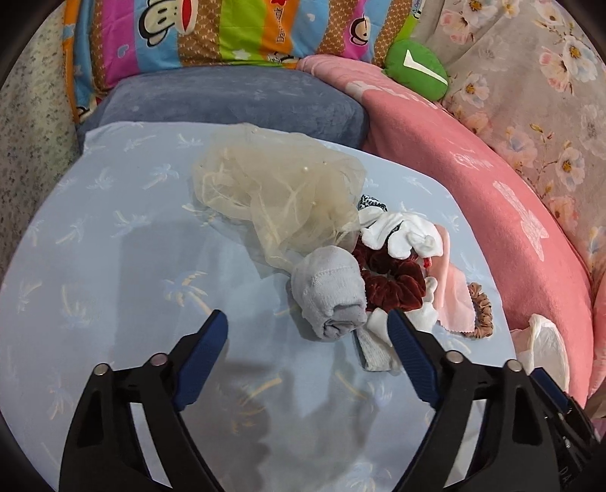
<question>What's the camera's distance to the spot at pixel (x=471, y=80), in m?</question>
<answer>0.669 m</answer>
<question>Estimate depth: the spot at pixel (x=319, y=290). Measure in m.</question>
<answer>0.133 m</answer>
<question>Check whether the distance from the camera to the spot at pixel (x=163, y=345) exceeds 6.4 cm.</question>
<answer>Yes</answer>
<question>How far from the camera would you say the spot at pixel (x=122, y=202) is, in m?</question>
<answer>0.189 m</answer>
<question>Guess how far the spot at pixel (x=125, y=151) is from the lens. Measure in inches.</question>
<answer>9.3 in</answer>
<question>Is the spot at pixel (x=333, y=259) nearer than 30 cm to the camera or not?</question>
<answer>Yes</answer>
